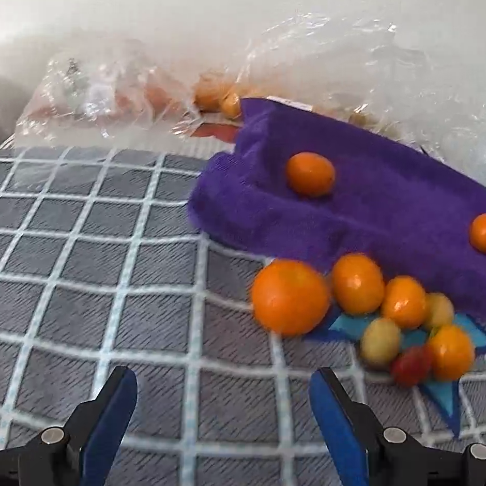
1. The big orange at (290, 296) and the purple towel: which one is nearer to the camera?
The big orange
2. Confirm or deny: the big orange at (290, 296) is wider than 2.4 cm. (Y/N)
Y
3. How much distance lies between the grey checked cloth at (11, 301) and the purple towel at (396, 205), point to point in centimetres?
31.7 cm
